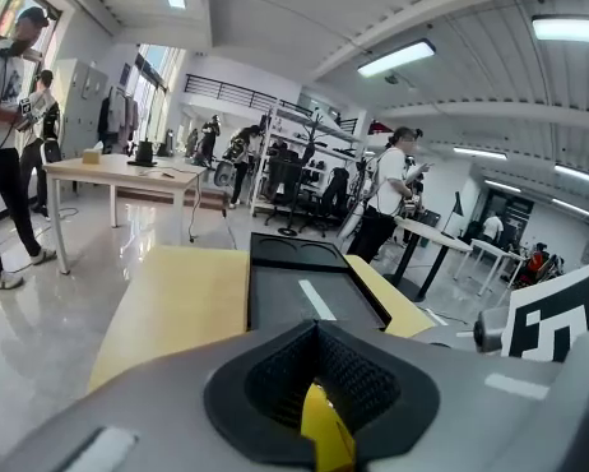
Find a black case. Give the pixel, then the depth in feet. Format: JSON
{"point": [300, 297], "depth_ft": 2.3}
Find the distance between the spot at [199, 339] and the camera. Report lengths in feet. Format: JSON
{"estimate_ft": 2.0}
